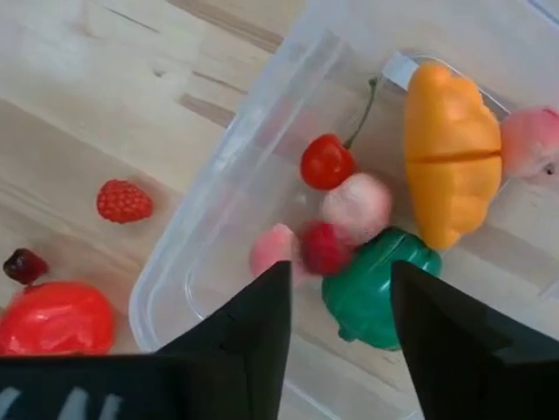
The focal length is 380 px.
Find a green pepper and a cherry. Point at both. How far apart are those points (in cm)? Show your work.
Green pepper: at (379, 286), depth ≈ 16.0 cm
Cherry: at (326, 162), depth ≈ 16.5 cm
Difference in the image plane ≈ 5.7 cm
Depth difference = 16.5 - 16.0 = 0.5 cm
Total distance = √(difference in the image plane² + depth difference²) = √(5.7² + 0.5²) = 5.7 cm
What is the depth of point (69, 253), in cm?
23.3
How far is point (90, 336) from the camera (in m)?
0.20
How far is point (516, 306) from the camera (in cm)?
19.2
